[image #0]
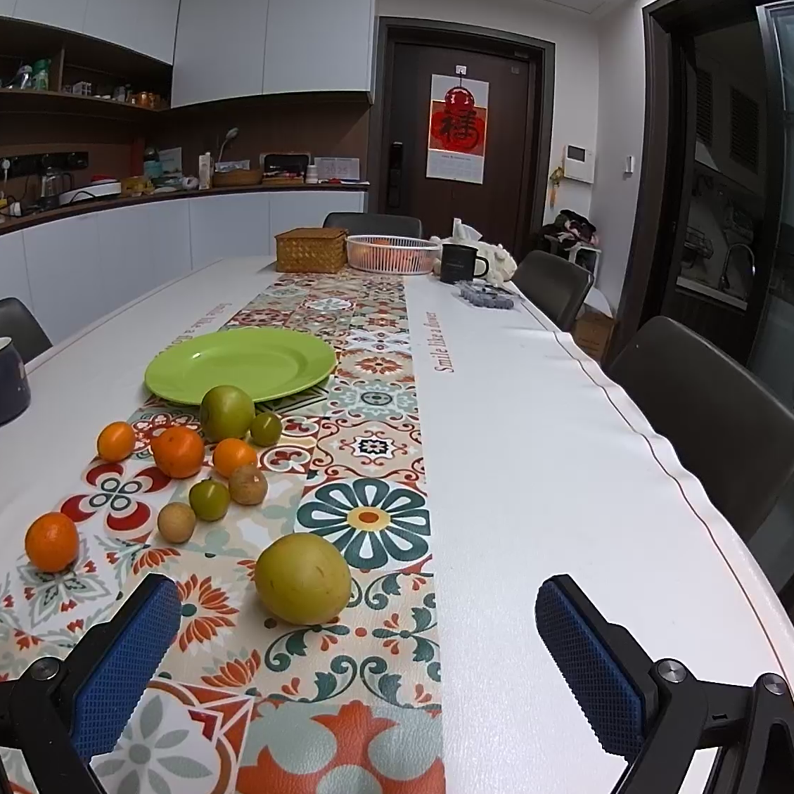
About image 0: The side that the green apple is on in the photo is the left.
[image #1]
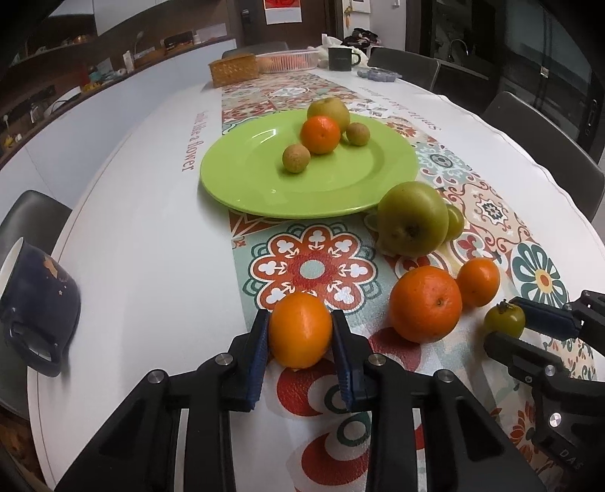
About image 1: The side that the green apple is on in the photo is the right.
